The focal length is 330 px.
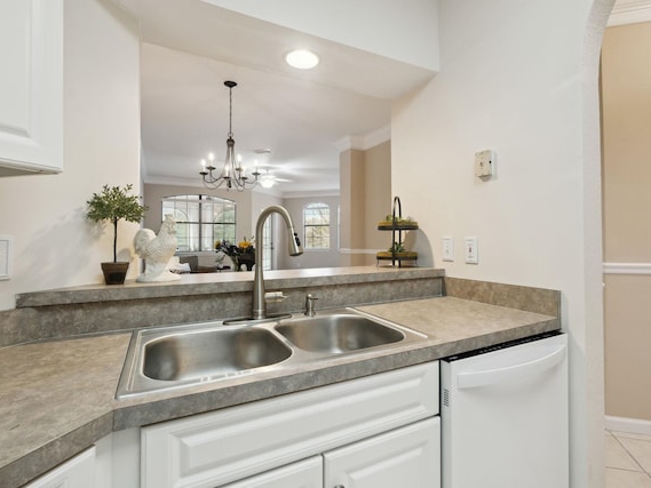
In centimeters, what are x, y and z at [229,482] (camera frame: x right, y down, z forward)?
(-21, 51, 72)

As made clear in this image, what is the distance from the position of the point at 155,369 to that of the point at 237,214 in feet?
24.8

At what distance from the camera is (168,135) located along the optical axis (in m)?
4.57

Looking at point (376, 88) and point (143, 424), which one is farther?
point (376, 88)

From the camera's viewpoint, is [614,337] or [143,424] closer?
[143,424]

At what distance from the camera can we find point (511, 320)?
4.01 ft

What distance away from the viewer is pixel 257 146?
16.9ft

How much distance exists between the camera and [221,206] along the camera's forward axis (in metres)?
8.28

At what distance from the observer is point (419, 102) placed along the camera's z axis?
192 centimetres

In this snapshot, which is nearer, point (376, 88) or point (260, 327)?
point (260, 327)

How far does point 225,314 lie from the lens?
1.31m

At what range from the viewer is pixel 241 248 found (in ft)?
9.33

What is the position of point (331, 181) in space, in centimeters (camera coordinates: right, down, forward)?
(14, -153, 809)

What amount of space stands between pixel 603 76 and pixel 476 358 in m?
2.21

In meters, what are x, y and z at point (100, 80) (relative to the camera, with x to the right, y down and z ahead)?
(-0.81, -0.59, 1.23)

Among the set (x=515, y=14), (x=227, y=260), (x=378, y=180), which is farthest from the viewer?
(x=227, y=260)

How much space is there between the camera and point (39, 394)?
681mm

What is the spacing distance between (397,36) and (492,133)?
0.67 metres

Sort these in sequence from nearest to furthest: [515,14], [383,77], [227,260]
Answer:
1. [515,14]
2. [383,77]
3. [227,260]

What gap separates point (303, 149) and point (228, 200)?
3685 mm

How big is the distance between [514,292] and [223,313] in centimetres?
121

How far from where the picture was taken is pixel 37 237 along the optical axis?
108 centimetres

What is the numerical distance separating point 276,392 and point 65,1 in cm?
144
